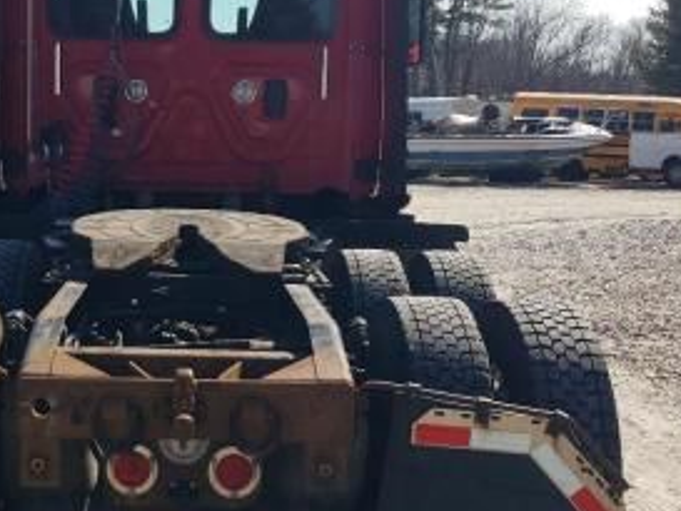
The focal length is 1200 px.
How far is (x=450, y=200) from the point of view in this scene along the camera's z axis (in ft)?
102

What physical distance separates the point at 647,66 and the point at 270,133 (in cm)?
5452

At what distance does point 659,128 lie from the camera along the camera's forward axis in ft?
141

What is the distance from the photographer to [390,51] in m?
6.76

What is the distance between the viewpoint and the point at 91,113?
21.8 feet

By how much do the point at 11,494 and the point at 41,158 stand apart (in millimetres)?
3142

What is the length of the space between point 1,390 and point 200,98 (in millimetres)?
3258

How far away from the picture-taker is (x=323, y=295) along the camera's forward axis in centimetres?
499

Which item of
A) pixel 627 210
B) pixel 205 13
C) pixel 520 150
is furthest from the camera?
pixel 520 150

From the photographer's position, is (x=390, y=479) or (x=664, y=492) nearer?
(x=390, y=479)

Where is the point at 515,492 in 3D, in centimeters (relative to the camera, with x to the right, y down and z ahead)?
(48, 66, 347)

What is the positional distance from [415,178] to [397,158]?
31.9 m

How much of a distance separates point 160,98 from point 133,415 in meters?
3.54

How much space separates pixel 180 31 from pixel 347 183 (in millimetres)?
1292

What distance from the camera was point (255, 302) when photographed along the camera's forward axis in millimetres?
4818

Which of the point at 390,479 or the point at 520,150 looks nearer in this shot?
the point at 390,479

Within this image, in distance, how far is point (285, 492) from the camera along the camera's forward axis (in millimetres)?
3605

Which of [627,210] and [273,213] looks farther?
[627,210]

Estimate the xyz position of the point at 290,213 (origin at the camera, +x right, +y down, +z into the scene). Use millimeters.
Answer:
(-292, -246, 6933)

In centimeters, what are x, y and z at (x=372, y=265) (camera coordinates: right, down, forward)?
(13, 4, 496)

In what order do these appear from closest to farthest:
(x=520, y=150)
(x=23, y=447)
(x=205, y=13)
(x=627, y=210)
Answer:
(x=23, y=447), (x=205, y=13), (x=627, y=210), (x=520, y=150)

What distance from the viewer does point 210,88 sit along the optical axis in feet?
21.9

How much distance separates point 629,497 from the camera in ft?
21.2
